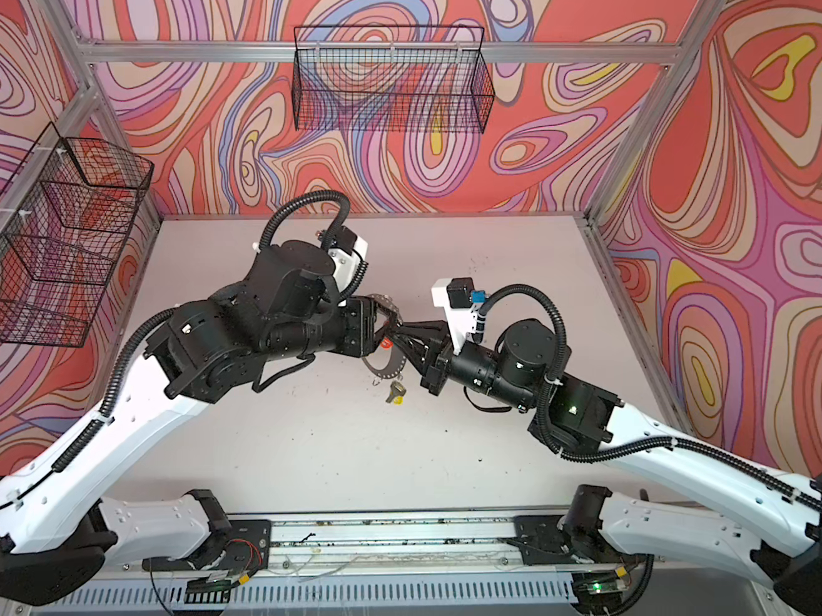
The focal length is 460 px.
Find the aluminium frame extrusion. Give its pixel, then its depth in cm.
(91, 43), 89.4 cm
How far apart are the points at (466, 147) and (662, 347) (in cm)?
63.5
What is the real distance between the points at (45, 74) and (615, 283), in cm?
132.7
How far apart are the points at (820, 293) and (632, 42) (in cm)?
57.7
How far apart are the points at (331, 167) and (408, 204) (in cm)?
24.4
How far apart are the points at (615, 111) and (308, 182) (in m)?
0.754
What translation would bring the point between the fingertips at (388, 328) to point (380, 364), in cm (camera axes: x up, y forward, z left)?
-5.7, 2.5, 1.0
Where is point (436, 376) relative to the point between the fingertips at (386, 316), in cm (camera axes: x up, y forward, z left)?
-7.0, -3.6, -6.0
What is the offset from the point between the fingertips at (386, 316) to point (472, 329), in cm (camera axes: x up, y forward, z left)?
-1.3, -2.5, -10.8
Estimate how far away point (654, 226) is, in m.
1.034
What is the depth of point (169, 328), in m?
0.409
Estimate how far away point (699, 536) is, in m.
0.533
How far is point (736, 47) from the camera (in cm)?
81.8
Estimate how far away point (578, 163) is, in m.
1.169
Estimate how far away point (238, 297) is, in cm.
44.1
